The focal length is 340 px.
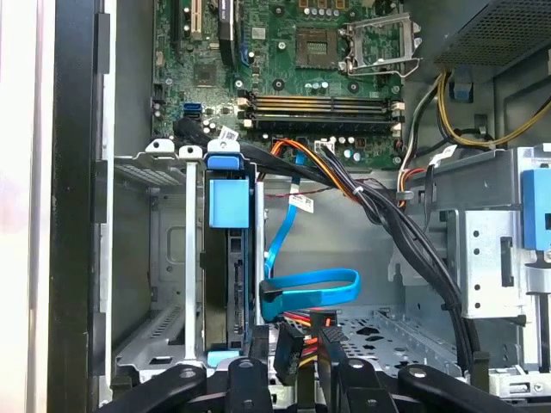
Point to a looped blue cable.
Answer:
(310, 288)

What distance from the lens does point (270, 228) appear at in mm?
333

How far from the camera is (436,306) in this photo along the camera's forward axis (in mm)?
291

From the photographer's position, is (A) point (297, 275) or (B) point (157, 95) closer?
(A) point (297, 275)

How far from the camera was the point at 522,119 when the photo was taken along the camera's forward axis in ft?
1.062

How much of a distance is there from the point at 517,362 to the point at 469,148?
0.642 feet

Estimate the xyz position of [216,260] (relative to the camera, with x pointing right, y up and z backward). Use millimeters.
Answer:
(-32, -27, -189)

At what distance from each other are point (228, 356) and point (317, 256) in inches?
7.27

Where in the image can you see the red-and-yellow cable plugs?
(293, 340)

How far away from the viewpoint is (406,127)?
34.7 centimetres

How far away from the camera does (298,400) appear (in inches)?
6.84

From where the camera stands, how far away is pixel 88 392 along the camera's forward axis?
0.161 meters

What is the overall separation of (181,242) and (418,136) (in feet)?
0.866

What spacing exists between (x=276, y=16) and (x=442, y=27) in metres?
0.153

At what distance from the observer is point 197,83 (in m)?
0.327

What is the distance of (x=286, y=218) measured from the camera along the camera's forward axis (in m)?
0.277

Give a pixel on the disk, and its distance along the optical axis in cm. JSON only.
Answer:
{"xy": [230, 284], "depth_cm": 19.0}

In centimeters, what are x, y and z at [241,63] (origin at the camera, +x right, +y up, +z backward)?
(-3.1, 14.0, -32.2)

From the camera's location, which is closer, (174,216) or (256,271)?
(256,271)

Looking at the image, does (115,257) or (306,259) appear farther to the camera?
(306,259)
